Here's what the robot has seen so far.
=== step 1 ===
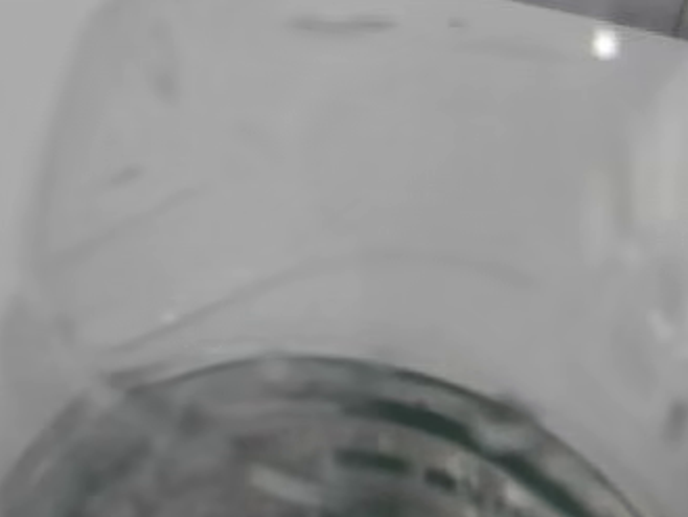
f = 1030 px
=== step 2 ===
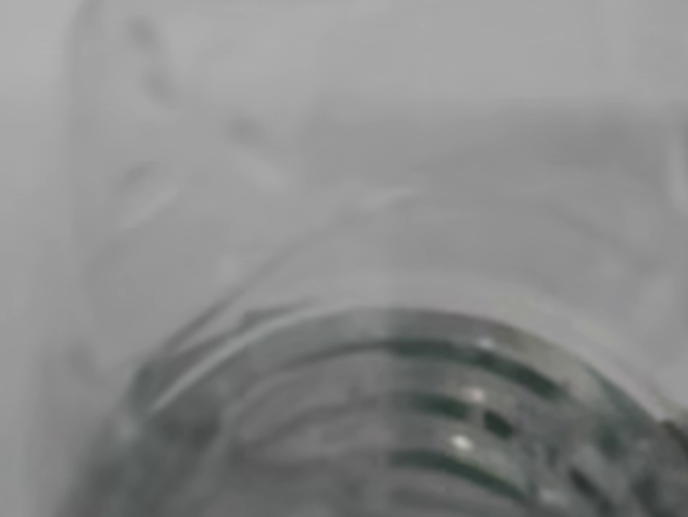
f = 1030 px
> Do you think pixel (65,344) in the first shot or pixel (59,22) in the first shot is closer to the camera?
pixel (65,344) in the first shot
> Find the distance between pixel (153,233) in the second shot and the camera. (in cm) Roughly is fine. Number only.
28
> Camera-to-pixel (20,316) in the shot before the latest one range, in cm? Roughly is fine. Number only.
25
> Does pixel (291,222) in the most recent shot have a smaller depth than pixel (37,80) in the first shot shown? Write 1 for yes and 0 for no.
1
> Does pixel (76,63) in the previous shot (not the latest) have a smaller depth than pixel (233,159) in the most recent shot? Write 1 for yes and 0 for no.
0
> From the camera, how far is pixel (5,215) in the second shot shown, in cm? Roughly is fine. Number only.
28
